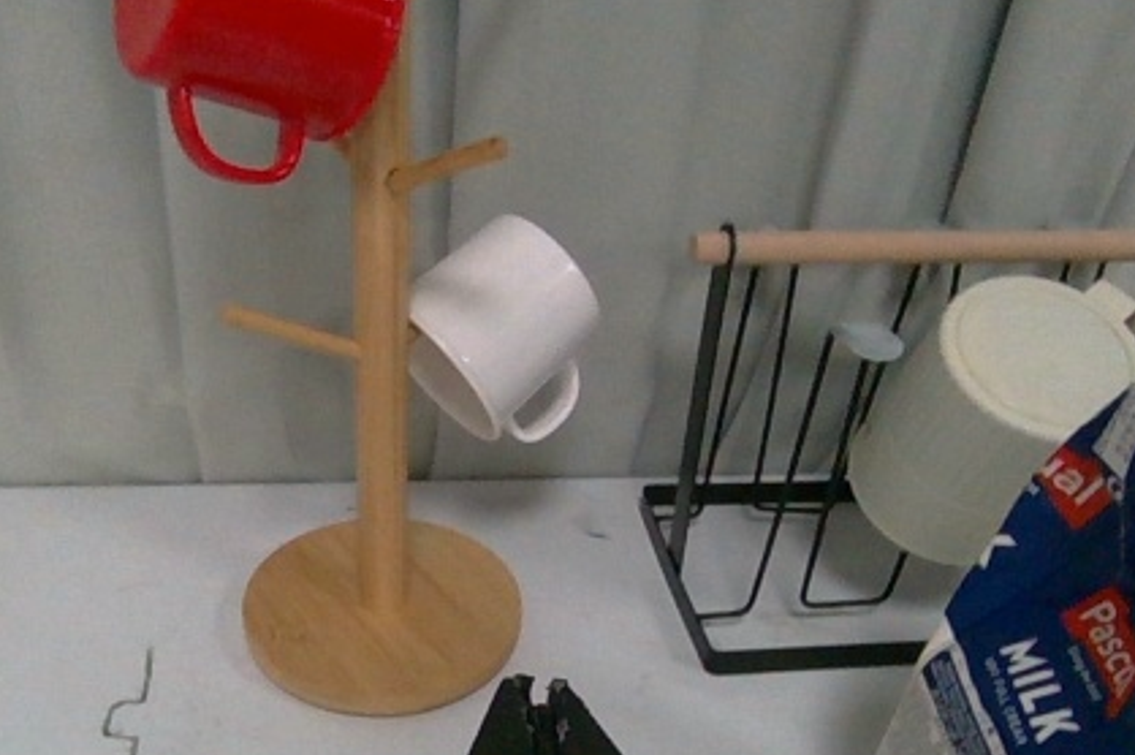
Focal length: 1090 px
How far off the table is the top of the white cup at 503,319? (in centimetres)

17.4

